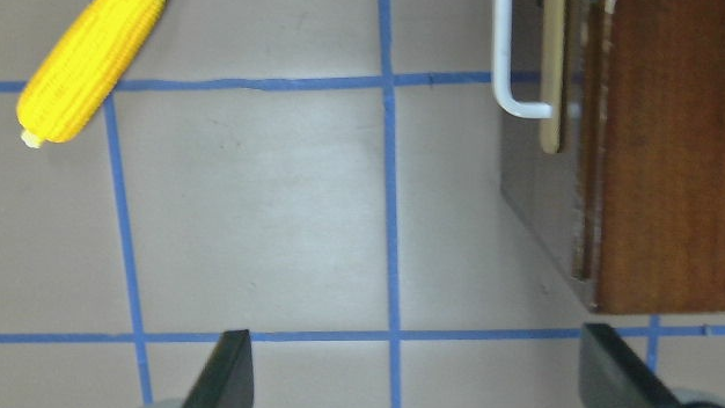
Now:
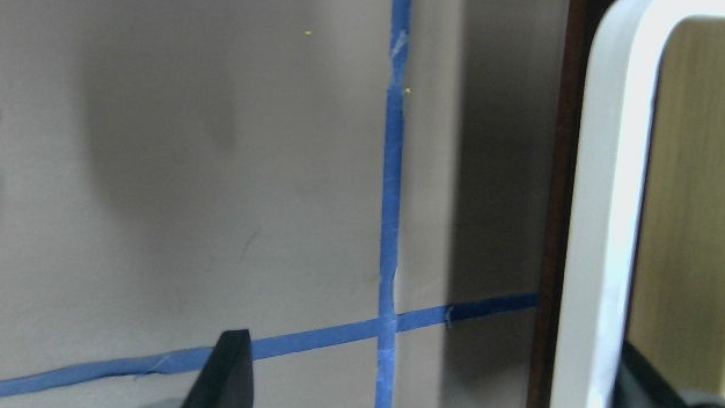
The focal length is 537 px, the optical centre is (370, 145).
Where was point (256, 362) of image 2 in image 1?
[311, 90]
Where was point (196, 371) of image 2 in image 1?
[279, 91]
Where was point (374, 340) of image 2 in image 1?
[381, 87]
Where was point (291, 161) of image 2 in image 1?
out of view
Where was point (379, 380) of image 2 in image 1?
[387, 114]
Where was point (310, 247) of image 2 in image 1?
[337, 25]
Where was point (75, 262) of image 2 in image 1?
[220, 25]
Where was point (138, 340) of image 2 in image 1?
[250, 69]
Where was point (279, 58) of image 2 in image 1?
out of view
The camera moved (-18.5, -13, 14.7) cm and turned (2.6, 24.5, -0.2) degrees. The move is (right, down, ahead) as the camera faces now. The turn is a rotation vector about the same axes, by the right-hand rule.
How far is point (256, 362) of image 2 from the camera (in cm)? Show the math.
Match in image 1: (311, 90)
Lens distortion: small
Corrected for the turn = (311, 90) rotated by (-2.6, -24.5, 0.2) degrees = (51, 108)
Disparity in y = 108 - 362 = -254 px
Pixels from centre = 108 - 145 = -37 px
Depth = (focal length · move down - pixels from centre · move ahead) / disparity = (537 · (-13) - (-37) · 14.7) / (-254) = (-6981 - (-543.9)) / (-254) = -6437.1 / (-254) = 25.3 cm
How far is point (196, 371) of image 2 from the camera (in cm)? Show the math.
Match in image 1: (279, 91)
Lens distortion: small
Corrected for the turn = (279, 91) rotated by (-2.6, -24.5, 0.2) degrees = (7, 107)
Disparity in y = 107 - 371 = -264 px
Pixels from centre = 107 - 145 = -38 px
Depth = (focal length · move down - pixels from centre · move ahead) / disparity = (537 · (-13) - (-38) · 14.7) / (-264) = (-6981 - (-558.6)) / (-264) = -6422.4 / (-264) = 24.3 cm
